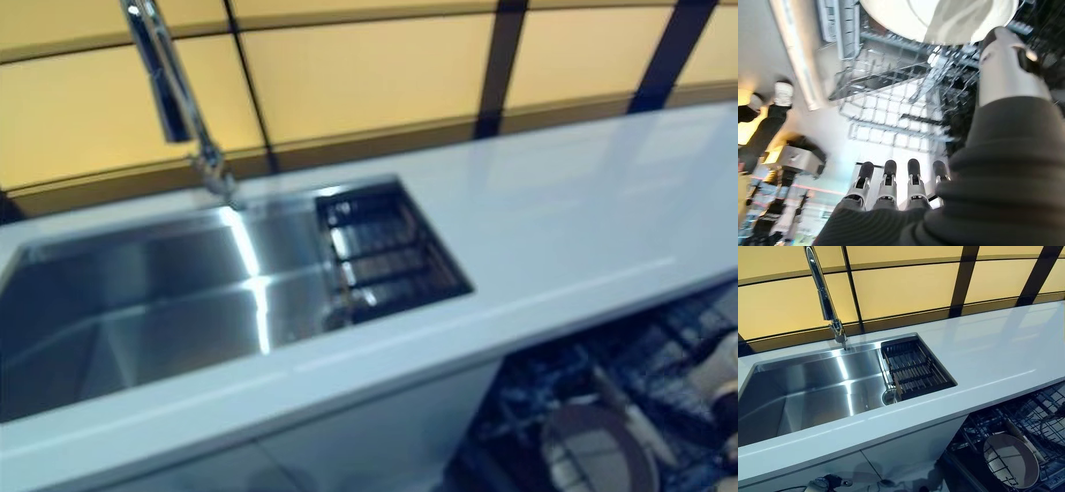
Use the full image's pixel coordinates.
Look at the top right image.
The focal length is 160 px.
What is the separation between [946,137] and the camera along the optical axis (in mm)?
410

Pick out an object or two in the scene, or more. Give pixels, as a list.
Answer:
- plate (932, 18)
- wire rack (890, 102)
